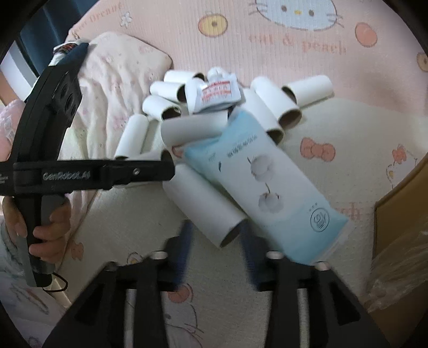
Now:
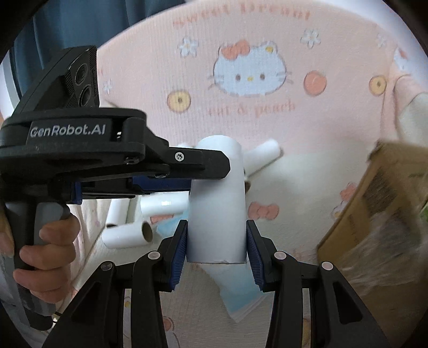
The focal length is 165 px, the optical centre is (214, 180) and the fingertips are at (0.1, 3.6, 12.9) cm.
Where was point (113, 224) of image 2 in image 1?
[124, 156]
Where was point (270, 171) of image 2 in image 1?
[322, 109]
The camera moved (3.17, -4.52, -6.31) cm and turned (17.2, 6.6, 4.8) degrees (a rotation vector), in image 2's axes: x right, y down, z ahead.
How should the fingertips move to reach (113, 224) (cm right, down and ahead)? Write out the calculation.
Match in image 1: (124, 156)
Lens distortion: too large to triangulate
Depth by eye ≈ 28.2 cm
Right of the camera ≈ -20.6 cm
Down from the camera ≈ 9.0 cm
Offset = (right, down, depth) - fingertips = (-20.6, 9.0, 28.2) - (0.1, 3.6, 12.9) = (-20.7, 5.4, 15.3) cm
Between the fingers? no
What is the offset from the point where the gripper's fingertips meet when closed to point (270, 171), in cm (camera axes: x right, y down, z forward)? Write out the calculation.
Match in image 1: (322, 109)
Lens distortion: too large to triangulate
Depth by eye ≈ 33.1 cm
Right of the camera ≈ 11.8 cm
Down from the camera ≈ -1.8 cm
Offset = (right, down, depth) - fingertips = (11.8, -1.8, 33.1) - (0.1, 3.6, 12.9) = (11.7, -5.4, 20.2) cm
Between the fingers? no
